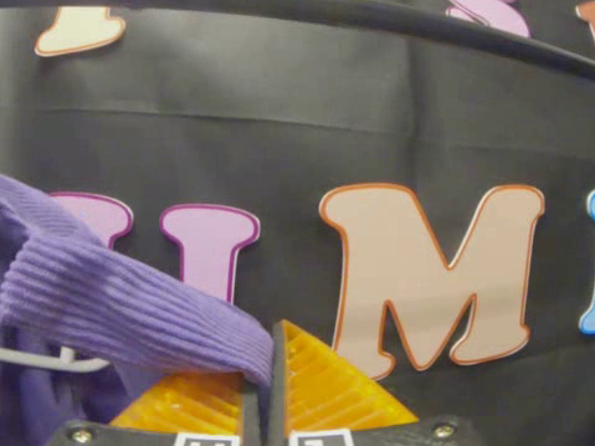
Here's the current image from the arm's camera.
Straight-line distance, the surface at (x=466, y=384) to the surface at (x=535, y=37): 706 mm.
Straight-line distance, the surface at (x=31, y=124) to the surface at (x=262, y=61): 352 mm.
Straight-line distance, the surface at (x=508, y=144) to the surface at (x=390, y=244): 269 mm.
The distance from the camera to the surface at (x=35, y=148) comes out to 449 mm.
